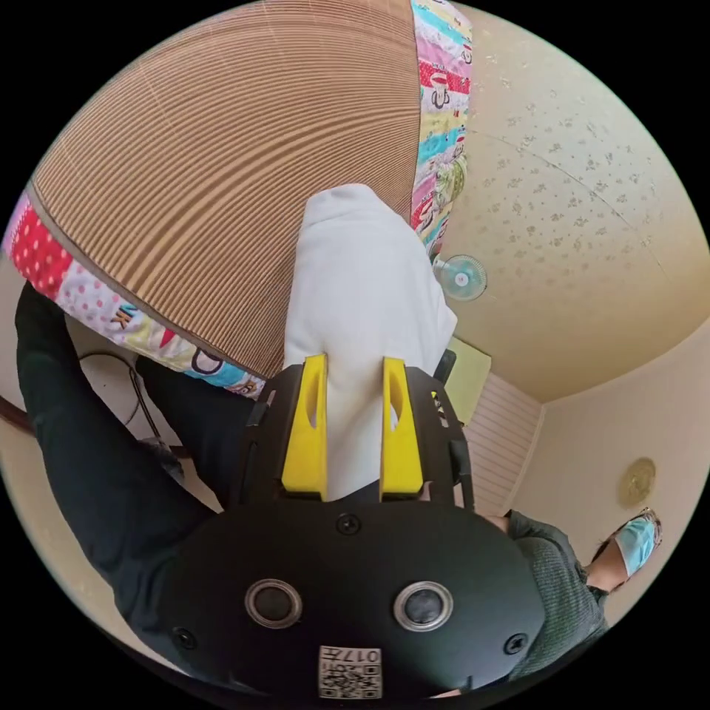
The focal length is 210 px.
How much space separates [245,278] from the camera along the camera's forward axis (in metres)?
0.259

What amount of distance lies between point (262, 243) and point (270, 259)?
0.105 feet

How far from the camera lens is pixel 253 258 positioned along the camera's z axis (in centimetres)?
25.4

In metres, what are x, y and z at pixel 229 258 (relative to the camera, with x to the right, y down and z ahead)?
(-0.168, -0.135, 0.220)

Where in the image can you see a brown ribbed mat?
[222,163]

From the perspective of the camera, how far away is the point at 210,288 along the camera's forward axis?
216 mm

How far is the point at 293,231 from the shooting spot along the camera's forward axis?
286mm

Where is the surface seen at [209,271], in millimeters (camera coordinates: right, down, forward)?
(-185, -112, 204)

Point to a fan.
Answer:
(461, 277)

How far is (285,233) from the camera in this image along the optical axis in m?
0.277

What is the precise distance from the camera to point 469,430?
2.546 m

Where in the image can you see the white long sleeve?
(362, 288)

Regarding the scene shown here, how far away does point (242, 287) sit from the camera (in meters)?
0.263

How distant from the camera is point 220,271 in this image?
8.57 inches
